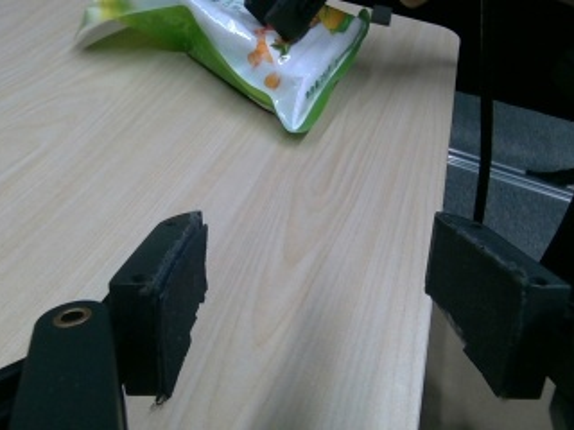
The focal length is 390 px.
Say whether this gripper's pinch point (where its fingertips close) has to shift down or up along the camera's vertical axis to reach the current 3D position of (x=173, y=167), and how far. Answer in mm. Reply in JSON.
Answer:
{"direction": "up", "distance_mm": 35}

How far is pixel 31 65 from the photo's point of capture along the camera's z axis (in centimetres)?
27.5

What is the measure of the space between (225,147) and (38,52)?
17.5cm

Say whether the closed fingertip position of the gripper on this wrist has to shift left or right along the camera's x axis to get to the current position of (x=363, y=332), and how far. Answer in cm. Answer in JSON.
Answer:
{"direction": "right", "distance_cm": 2.5}

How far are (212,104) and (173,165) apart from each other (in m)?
0.067

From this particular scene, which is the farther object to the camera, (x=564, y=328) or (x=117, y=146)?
(x=117, y=146)

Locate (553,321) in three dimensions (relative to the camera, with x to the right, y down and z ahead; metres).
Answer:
(0.047, 0.019, 0.069)

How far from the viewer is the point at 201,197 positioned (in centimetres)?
21.0

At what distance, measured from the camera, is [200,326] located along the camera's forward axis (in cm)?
16.2

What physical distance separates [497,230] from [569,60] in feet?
3.137

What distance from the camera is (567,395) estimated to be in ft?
0.218

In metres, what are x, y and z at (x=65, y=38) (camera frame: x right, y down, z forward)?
(-0.176, -0.140, 0.305)

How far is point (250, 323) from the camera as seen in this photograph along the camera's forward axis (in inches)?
6.55

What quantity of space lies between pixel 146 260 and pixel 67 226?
136 mm

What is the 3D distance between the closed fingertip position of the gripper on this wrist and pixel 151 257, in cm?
5.0

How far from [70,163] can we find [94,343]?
186 mm

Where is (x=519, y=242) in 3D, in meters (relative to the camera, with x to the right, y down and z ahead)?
(0.654, 0.078, 1.097)

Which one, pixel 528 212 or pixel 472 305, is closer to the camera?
pixel 472 305

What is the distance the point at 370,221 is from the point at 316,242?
3.5 centimetres

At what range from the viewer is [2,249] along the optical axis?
0.576 ft

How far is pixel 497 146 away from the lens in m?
1.402

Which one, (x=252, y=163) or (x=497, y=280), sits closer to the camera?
(x=497, y=280)

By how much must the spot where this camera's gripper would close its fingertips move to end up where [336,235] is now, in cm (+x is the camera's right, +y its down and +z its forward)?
(1.7, 0.3, 9.0)

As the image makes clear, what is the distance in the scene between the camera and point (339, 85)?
0.306 meters

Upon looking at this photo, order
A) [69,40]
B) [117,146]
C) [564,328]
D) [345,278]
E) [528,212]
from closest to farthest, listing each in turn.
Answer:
[564,328] < [345,278] < [117,146] < [69,40] < [528,212]

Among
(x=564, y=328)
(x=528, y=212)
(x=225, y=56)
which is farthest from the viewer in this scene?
(x=528, y=212)

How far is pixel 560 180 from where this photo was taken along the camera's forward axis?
1266 mm
